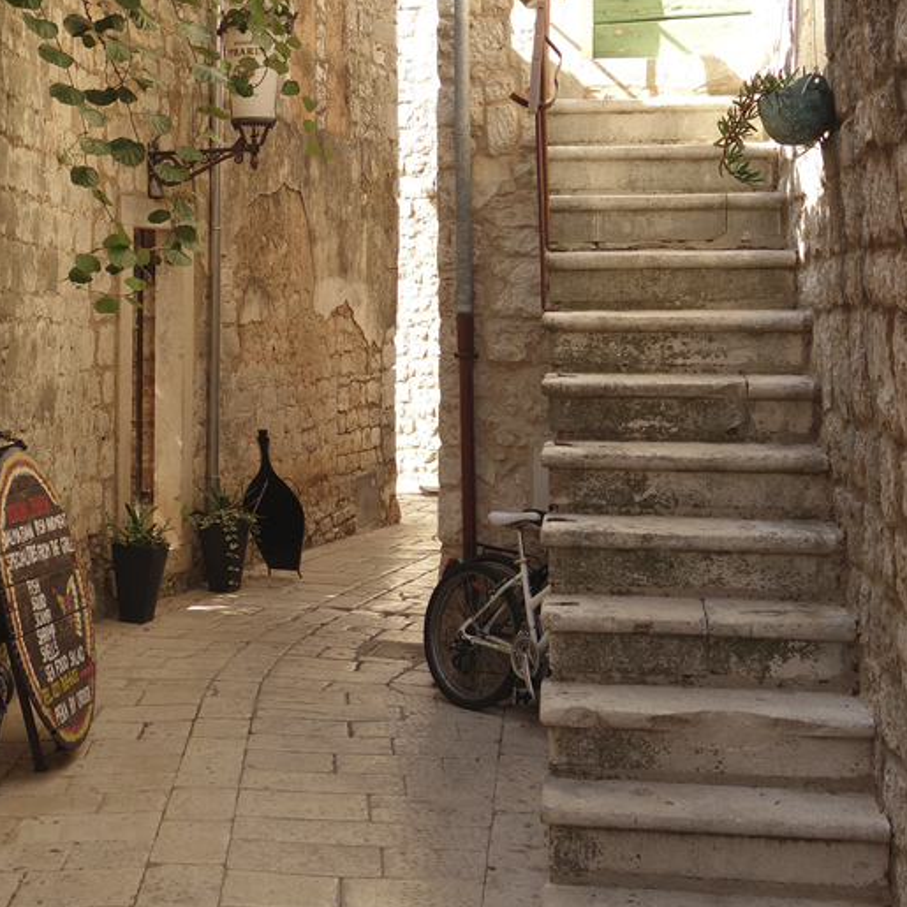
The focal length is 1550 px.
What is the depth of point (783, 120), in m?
3.857
